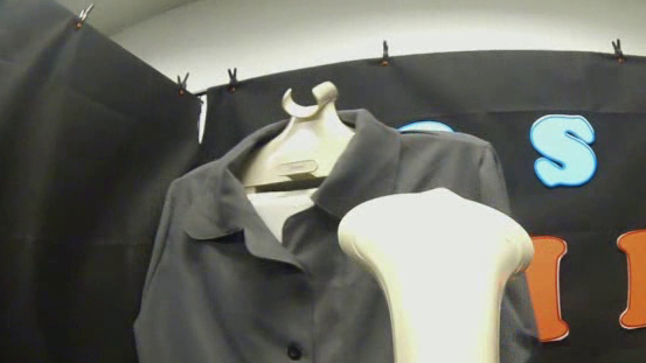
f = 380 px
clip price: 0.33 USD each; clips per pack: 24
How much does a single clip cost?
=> 0.33 USD
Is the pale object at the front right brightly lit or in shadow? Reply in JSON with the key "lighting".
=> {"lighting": "brightly lit"}
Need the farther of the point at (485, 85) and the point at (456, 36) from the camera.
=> point at (456, 36)
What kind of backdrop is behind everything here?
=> The backdrop is black fabric or sheeting held up with small clips, with colourful letters on it.
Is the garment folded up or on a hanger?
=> It is on a hanger.
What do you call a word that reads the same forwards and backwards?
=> A word that reads the same in both directions is called a palindrome.
